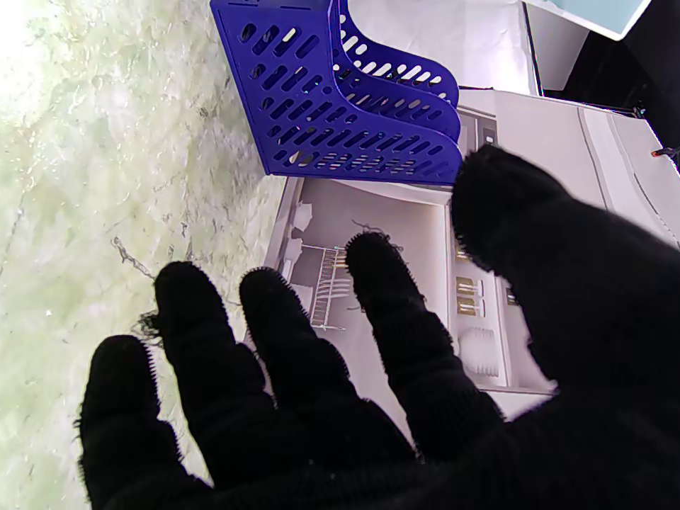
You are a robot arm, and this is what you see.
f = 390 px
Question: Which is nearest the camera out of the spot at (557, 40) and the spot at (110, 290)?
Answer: the spot at (110, 290)

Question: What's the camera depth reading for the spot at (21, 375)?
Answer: about 229 millimetres

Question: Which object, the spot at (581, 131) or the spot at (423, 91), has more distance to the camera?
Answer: the spot at (581, 131)

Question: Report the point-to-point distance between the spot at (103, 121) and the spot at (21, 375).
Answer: about 164 millimetres

